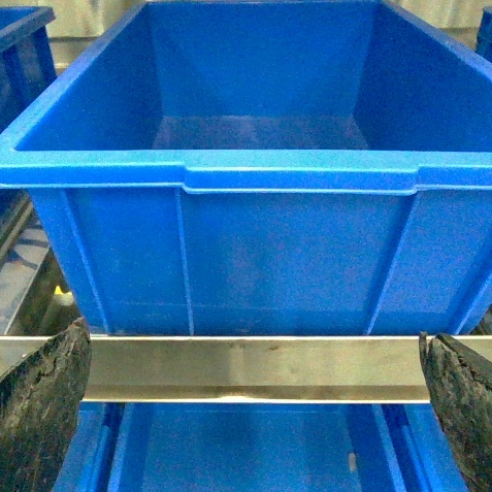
Question: Distance from the end of the fingers to the empty blue box at 285,170, please.
Answer: ~5.0 inches

